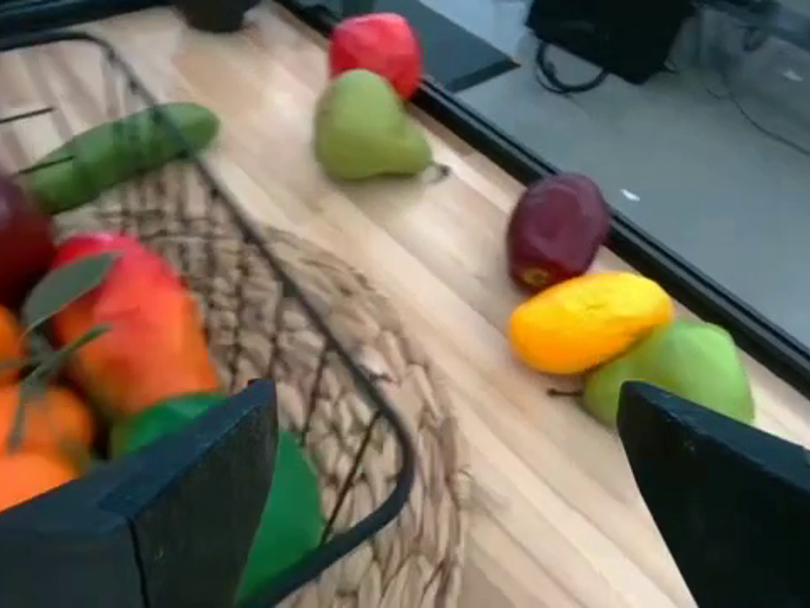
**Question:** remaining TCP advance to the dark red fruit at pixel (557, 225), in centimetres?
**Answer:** 25 cm

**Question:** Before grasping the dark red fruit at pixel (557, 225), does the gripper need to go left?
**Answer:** no

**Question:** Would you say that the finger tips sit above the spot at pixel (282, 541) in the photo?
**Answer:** yes

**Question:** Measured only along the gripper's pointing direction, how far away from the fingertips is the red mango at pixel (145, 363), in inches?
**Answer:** 4 in

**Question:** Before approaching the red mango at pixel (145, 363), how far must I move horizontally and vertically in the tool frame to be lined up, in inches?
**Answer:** 5 in to the left and 2 in down

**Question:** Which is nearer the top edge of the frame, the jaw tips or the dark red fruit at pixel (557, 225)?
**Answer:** the dark red fruit at pixel (557, 225)

